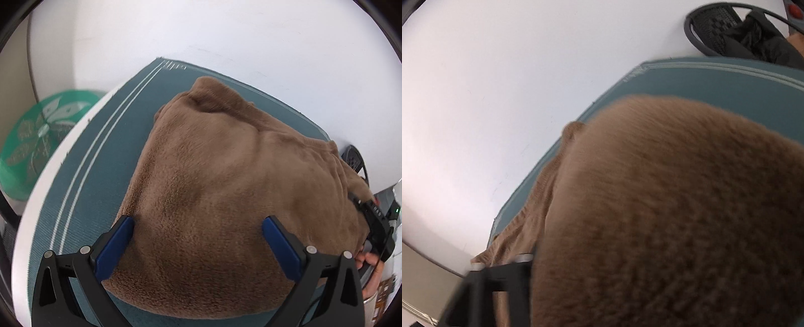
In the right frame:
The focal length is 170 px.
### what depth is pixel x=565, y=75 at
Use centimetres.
42.8

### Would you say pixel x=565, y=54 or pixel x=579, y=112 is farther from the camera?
pixel x=579, y=112

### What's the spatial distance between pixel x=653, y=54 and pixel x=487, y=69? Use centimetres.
50.9

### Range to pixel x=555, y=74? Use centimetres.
41.5

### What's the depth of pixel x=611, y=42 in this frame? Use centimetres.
42.4

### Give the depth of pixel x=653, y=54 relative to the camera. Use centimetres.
48.4

